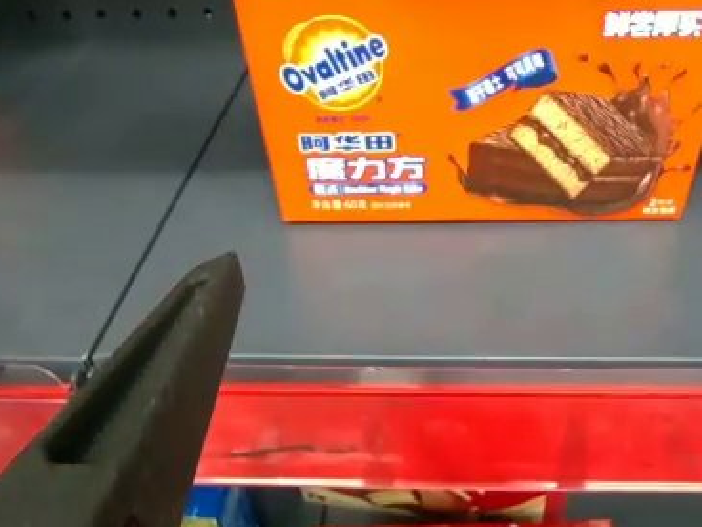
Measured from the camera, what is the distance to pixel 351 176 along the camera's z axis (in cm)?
27.1

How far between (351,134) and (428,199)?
0.143 feet

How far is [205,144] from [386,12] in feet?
0.512

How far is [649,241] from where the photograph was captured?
25.3cm

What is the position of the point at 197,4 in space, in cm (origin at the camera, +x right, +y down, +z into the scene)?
(-10.1, -17.4, 44.7)

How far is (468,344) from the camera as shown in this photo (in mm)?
221

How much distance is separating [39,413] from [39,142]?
0.616 ft

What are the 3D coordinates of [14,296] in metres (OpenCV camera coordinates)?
(-0.133, 0.014, 0.271)

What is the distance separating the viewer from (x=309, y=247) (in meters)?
0.276

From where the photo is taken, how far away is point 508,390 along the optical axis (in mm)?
207

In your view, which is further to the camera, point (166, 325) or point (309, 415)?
point (309, 415)

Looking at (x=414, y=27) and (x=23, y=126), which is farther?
(x=23, y=126)

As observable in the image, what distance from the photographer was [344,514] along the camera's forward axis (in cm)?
61.3

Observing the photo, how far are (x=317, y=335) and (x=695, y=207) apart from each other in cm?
18.0

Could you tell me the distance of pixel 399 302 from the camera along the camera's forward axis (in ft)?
0.798

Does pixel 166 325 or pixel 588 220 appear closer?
pixel 166 325

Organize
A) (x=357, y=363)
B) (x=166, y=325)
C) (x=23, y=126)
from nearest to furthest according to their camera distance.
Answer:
(x=166, y=325) → (x=357, y=363) → (x=23, y=126)

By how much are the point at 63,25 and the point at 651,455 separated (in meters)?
0.467

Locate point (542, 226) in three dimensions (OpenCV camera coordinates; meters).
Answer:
(0.086, -0.017, 0.270)

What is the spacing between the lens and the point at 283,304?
250 millimetres

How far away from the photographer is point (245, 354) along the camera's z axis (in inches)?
9.13

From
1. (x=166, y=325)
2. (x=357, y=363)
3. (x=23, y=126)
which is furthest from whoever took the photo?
(x=23, y=126)

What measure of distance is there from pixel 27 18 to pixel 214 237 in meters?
0.293
